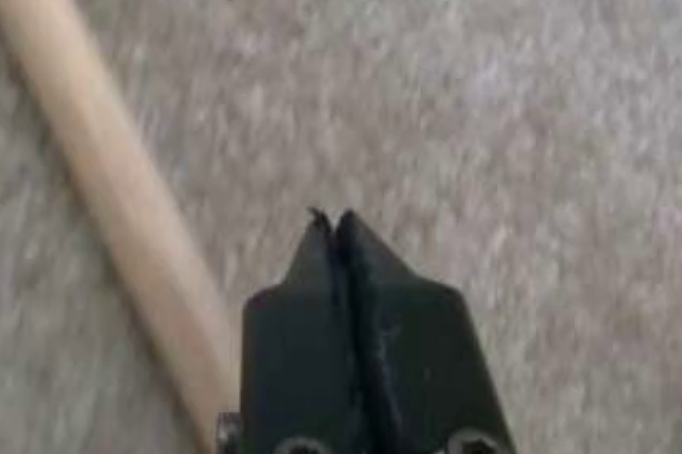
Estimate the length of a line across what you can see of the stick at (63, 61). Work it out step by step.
Physical span ≈ 1.6 cm
Edge pixels: (23, 81), (98, 45)
Span in pixels = √((98 - 23)² + (81 - 45)²) = 83 px
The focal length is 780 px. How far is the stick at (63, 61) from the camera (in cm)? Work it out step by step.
Depth = focal length · physical span / span in pixels = 780 · 1.6 / 83 = 15.0 cm
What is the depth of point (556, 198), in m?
0.240
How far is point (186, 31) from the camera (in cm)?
18.5
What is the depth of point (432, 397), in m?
0.104
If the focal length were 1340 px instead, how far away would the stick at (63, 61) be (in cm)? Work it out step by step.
Depth = focal length · physical span / span in pixels = 1340 · 1.6 / 83 = 25.8 cm
